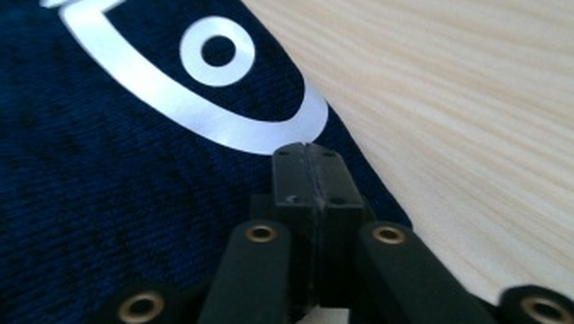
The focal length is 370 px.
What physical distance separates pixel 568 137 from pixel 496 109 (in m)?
0.025

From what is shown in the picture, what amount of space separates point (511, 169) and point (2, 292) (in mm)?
148

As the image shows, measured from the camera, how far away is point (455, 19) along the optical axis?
0.170 meters

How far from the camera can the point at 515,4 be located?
0.572ft

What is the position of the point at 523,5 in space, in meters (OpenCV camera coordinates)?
(0.109, -0.072, 0.174)

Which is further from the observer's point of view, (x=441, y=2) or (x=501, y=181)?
(x=441, y=2)

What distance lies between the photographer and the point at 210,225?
0.303ft

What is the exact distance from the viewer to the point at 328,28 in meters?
0.168

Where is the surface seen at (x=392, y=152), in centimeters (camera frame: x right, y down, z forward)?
(3.8, -0.4, 13.6)

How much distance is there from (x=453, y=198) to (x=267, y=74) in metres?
0.078

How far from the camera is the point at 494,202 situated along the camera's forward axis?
4.99 inches

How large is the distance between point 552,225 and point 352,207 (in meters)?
0.087

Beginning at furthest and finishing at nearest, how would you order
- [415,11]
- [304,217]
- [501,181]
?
[415,11] > [501,181] > [304,217]

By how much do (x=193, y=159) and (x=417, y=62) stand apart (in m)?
0.106

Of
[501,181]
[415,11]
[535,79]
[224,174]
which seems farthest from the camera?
[415,11]

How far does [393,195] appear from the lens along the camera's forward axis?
0.128 metres

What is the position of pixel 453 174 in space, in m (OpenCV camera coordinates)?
(0.057, 0.004, 0.132)

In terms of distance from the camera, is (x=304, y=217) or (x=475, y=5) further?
(x=475, y=5)

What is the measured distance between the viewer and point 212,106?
12.2cm

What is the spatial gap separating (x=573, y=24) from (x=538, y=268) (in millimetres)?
117

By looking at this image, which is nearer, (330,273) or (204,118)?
(330,273)

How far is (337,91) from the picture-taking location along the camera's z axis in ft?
0.491

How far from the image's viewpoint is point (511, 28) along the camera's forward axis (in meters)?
0.166
